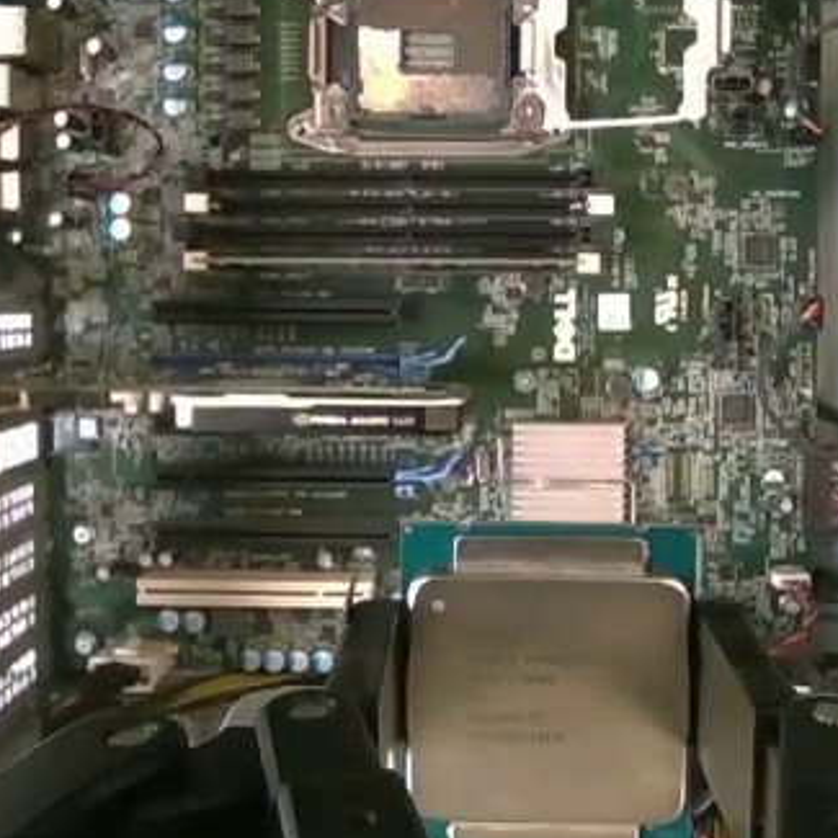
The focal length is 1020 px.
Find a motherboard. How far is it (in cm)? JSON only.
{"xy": [419, 158], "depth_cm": 37.4}
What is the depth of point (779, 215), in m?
0.375
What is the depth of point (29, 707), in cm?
36.5
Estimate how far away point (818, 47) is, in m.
0.371
